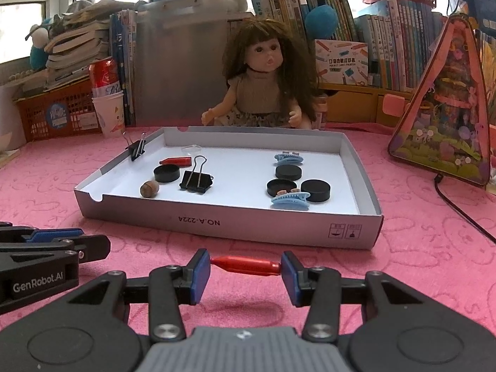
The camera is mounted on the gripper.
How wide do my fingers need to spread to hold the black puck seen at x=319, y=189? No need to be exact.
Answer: 3 centimeters.
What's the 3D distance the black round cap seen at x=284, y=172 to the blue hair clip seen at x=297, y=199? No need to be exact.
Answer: 7 centimeters.
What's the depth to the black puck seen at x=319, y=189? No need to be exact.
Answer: 28 centimeters.
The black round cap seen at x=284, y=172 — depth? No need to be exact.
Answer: 32 centimeters.
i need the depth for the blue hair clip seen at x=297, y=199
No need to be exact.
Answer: 26 centimeters.
